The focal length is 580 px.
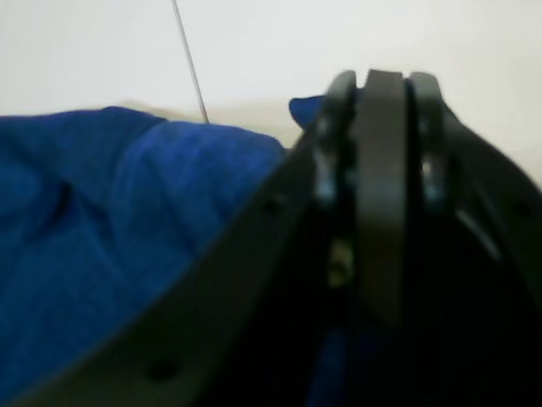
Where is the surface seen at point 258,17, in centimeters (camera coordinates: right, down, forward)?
(-0.4, -7.4, 23.5)

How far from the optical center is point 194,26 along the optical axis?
246 millimetres

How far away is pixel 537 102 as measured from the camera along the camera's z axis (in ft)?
0.631

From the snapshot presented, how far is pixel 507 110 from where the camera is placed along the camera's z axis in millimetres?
197

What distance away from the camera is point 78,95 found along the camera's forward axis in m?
0.269

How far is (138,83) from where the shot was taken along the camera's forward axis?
257mm

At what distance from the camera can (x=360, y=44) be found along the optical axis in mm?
218

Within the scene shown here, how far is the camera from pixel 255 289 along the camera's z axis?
7.2 centimetres

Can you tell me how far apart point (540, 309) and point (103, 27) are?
0.240 m

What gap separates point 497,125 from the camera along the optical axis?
0.199 m

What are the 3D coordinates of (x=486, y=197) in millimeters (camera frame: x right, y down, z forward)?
(32, -1, 82)

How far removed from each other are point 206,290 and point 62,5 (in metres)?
0.234

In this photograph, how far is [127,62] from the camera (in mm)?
259

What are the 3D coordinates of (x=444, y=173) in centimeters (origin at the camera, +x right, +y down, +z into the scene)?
(2.8, -0.5, 9.1)
